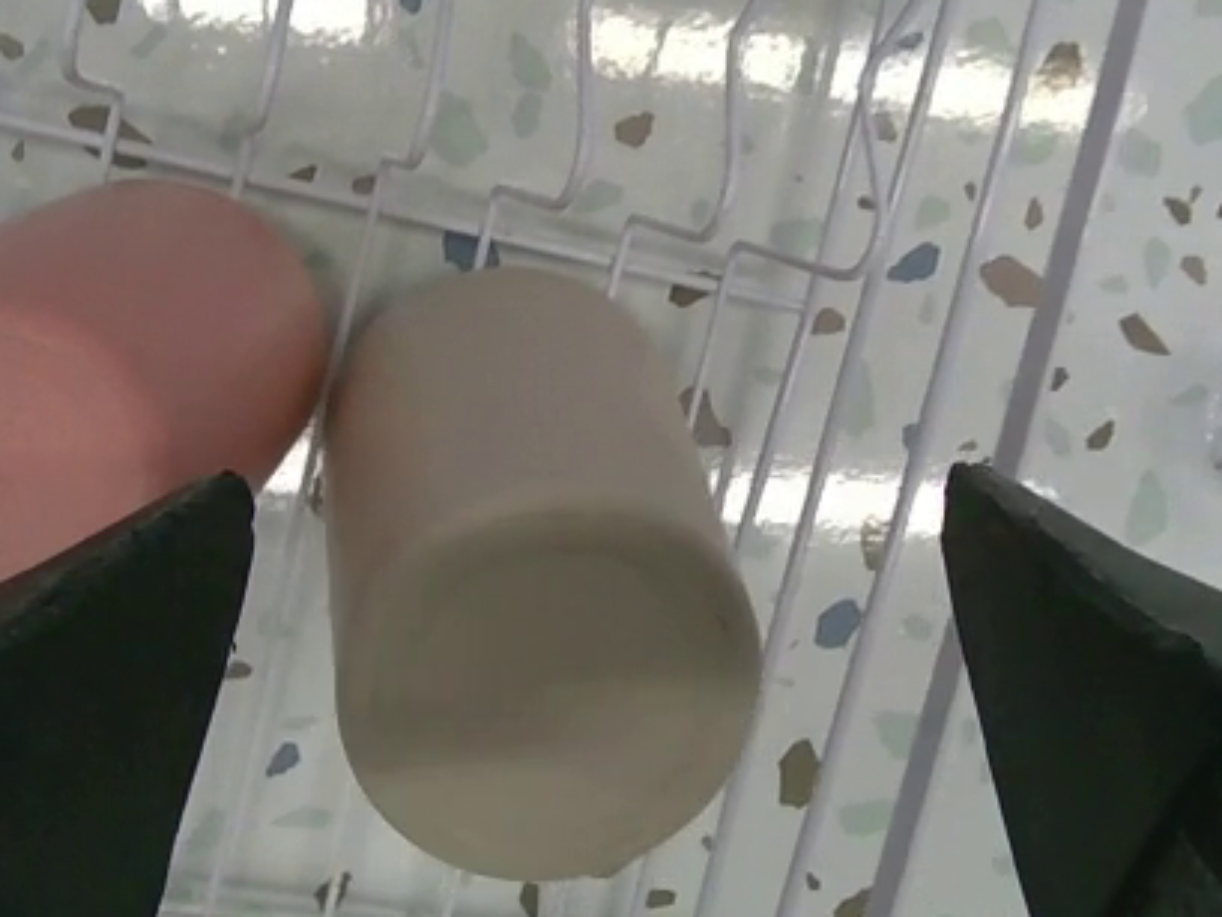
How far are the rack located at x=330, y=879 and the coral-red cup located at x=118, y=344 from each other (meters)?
0.208 m
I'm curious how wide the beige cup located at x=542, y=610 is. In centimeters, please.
5.8 cm
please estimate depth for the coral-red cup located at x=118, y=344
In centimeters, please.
17.1 cm
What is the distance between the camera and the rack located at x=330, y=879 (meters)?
0.314 m
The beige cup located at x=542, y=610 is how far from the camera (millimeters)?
159 mm
